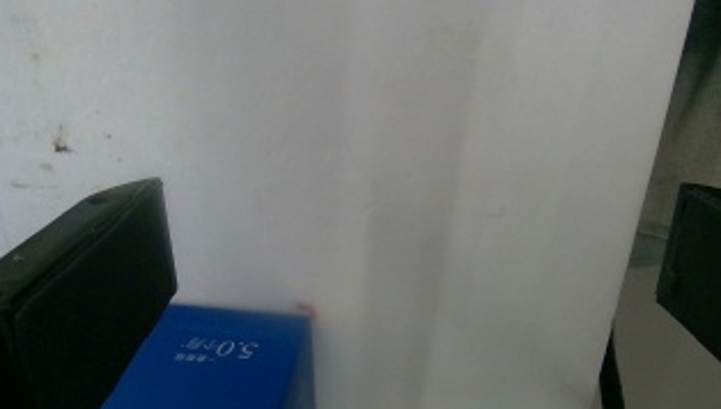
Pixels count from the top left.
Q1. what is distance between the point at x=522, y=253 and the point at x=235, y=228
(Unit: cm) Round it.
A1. 13 cm

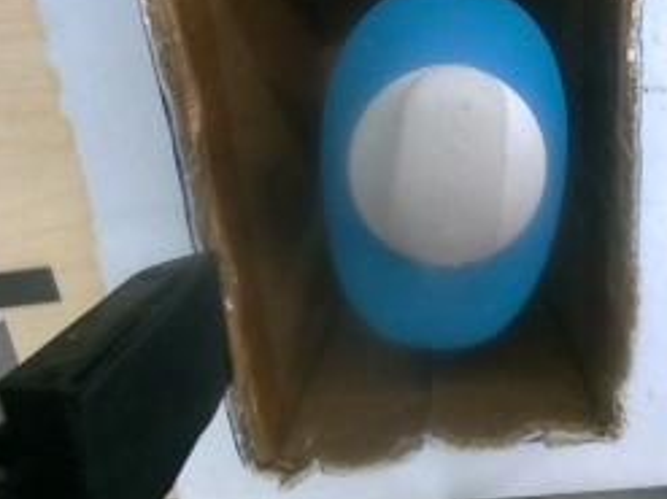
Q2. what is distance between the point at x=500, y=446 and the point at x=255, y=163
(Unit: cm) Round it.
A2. 10 cm

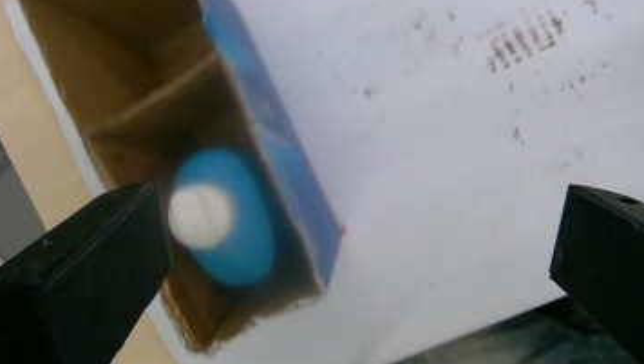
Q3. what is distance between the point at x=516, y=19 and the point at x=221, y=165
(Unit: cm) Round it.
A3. 30 cm

